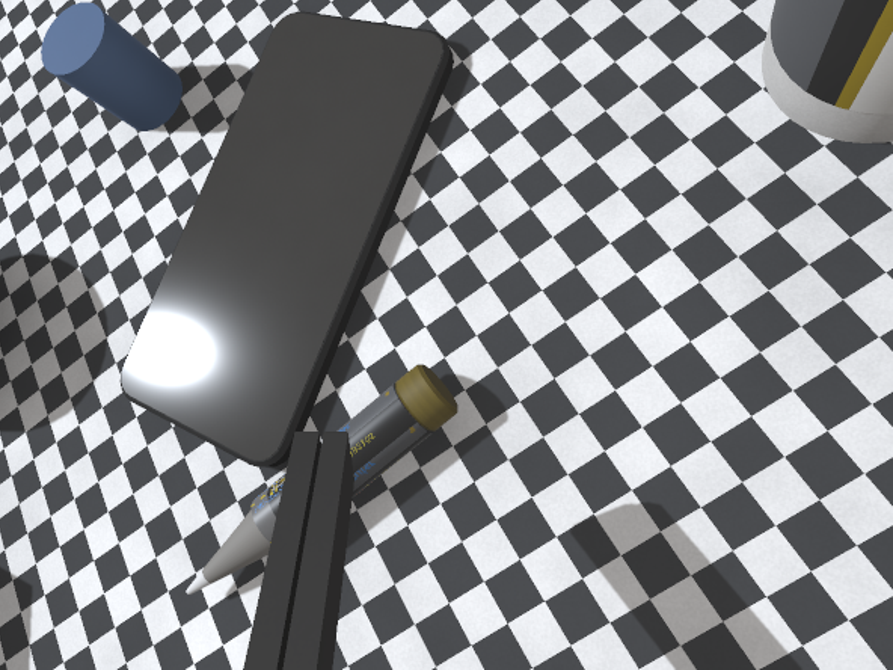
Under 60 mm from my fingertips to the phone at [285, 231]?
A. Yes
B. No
B
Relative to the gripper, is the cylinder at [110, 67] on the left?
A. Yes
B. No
A
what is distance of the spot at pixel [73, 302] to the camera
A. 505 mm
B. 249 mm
B
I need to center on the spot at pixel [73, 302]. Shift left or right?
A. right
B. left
B
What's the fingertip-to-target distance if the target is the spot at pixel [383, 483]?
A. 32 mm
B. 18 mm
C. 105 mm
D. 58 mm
D
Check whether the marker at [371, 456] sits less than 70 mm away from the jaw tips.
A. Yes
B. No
A
